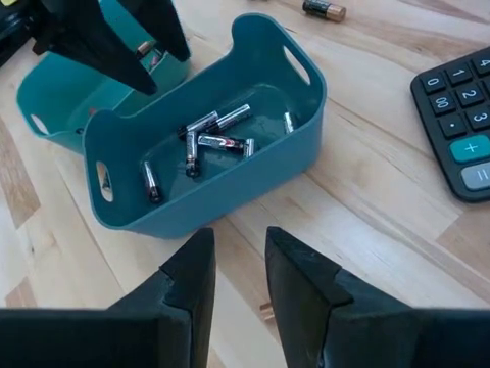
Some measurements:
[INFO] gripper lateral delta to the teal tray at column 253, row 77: Right: 0.038 metres
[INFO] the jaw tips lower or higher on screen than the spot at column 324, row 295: Higher
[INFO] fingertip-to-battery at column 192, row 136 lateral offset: Left: 0.025 metres
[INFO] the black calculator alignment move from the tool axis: Right: 0.185 metres, up: 0.036 metres
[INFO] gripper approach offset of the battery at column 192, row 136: 0.245 metres
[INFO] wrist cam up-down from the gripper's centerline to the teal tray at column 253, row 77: Up: 0.042 metres
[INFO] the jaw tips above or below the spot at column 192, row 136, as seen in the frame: Below
